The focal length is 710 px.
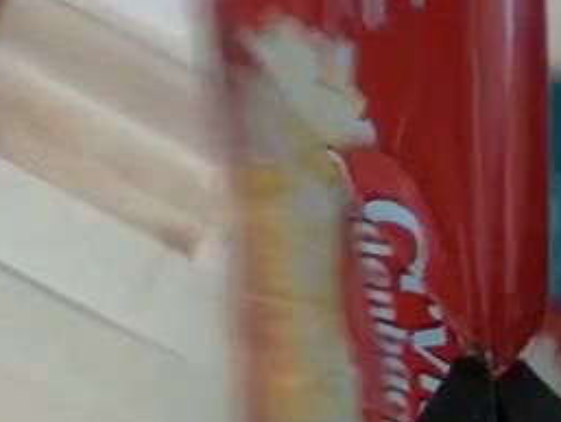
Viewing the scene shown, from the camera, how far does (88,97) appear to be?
0.349m

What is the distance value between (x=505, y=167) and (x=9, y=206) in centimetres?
29.6

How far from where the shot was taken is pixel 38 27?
0.355 meters

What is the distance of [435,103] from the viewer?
112mm

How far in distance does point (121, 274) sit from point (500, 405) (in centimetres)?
28.0

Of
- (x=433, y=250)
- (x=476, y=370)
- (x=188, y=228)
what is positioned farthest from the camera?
(x=188, y=228)

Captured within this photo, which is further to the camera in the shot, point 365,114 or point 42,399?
point 42,399

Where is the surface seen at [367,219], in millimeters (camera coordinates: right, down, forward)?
(16, 2, 127)

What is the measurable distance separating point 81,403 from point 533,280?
0.286 m

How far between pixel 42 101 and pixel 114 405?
0.145 metres

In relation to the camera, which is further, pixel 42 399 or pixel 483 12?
pixel 42 399

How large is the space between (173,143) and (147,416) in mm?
128

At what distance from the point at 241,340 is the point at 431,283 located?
225 millimetres

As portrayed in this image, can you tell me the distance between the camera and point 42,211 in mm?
352

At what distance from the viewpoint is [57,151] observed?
1.153 feet

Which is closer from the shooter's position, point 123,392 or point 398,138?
point 398,138

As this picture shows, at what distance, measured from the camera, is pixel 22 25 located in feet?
1.169

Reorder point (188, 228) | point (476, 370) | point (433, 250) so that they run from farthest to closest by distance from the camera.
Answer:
point (188, 228)
point (433, 250)
point (476, 370)

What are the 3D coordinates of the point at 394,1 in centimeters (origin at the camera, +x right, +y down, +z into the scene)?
(1.9, -3.4, 11.7)

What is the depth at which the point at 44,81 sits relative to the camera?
0.354m

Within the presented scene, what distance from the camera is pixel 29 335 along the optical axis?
0.351m

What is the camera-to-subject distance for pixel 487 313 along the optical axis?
10.4cm

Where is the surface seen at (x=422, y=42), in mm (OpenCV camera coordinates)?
(23, -27, 113)
